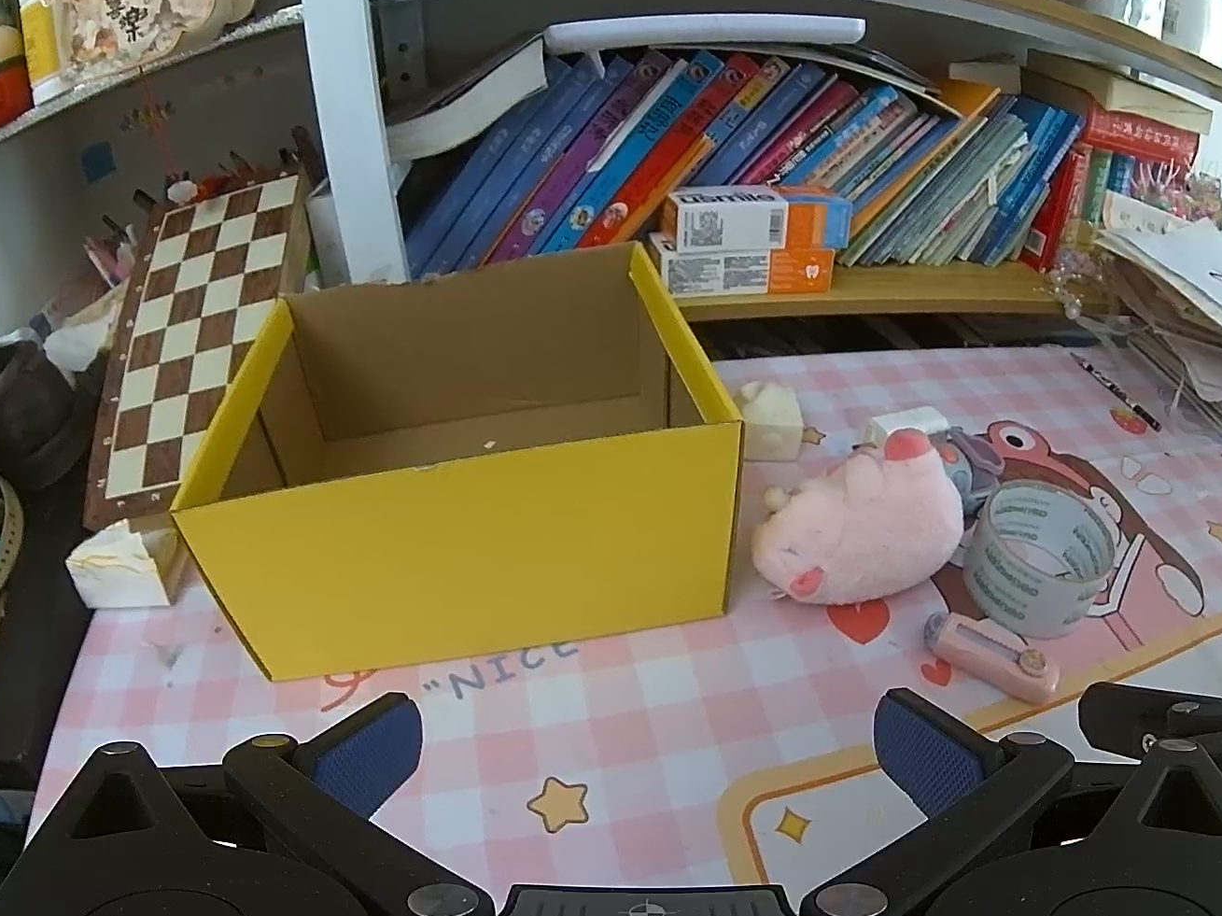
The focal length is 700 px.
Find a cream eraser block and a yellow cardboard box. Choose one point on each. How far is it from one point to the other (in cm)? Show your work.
Cream eraser block: pixel (769, 404), depth ≈ 43.1 cm
Yellow cardboard box: pixel (495, 459), depth ≈ 25.8 cm
Gap across the image ≈ 14.3 cm
Depth gap = 43.1 - 25.8 = 17.3 cm
Straight-line distance = √(gap across the image² + depth gap²) = √(14.3² + 17.3²) = 22.4 cm
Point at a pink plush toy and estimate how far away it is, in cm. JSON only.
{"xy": [868, 530], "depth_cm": 31.5}
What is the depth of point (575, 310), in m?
0.44
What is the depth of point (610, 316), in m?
0.45
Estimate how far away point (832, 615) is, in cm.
34.8
